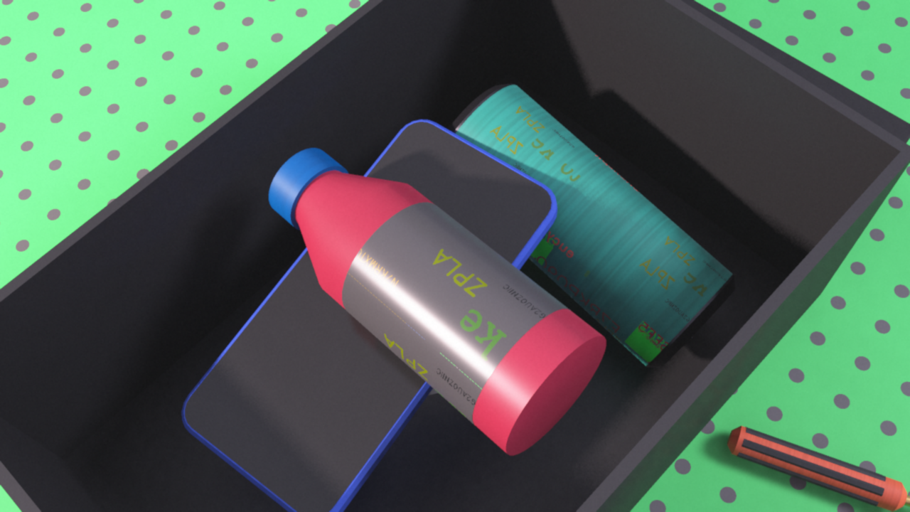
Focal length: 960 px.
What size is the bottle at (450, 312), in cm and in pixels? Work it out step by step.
Real size ≈ 13.9 cm
Opposite edges: (276, 174), (570, 407)
Size in the image = √((570 - 276)² + (407 - 174)²) = 375 px
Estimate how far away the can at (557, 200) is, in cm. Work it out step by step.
Real size ≈ 13.3 cm
Opposite edges: (461, 112), (699, 329)
Size in the image = √((699 - 461)² + (329 - 112)²) = 322 px
Distance = focal length × real size / size in the image = 960 × 13.3 / 322 = 39.7 cm
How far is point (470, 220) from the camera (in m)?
0.384
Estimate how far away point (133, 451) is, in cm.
42.7
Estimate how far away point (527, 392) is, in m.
0.299
